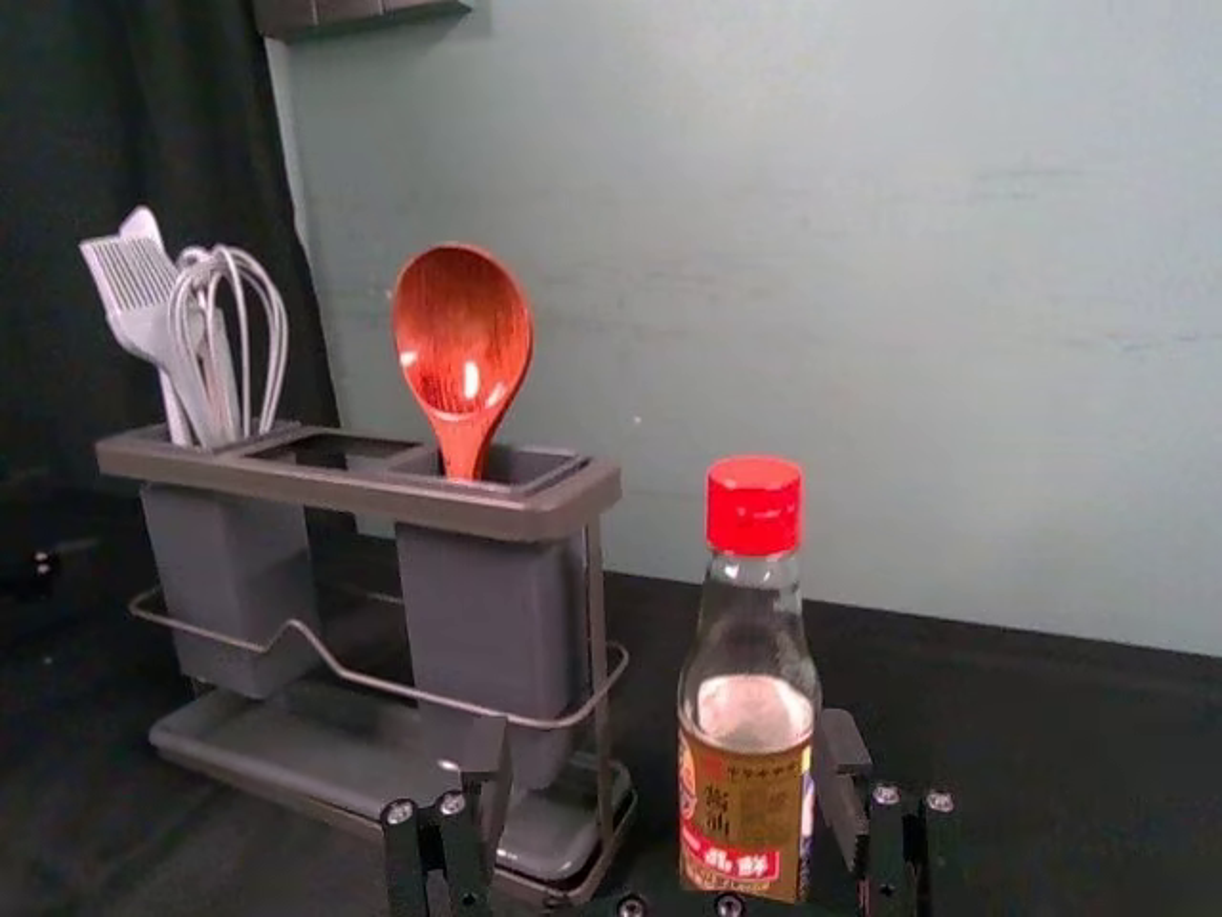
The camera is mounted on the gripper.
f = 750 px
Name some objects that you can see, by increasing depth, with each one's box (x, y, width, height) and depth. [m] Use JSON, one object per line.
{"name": "glass bottle with red cap", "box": [678, 457, 143, 445], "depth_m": 0.229}
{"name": "gray utensil holder", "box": [390, 445, 198, 344], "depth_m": 0.264}
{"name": "red wooden spoon", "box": [391, 243, 142, 237], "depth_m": 0.304}
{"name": "white whisk", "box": [170, 245, 118, 200], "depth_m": 0.310}
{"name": "white slotted spatula", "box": [78, 237, 143, 212], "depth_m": 0.316}
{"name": "gray utensil holder", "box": [141, 483, 178, 216], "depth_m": 0.323}

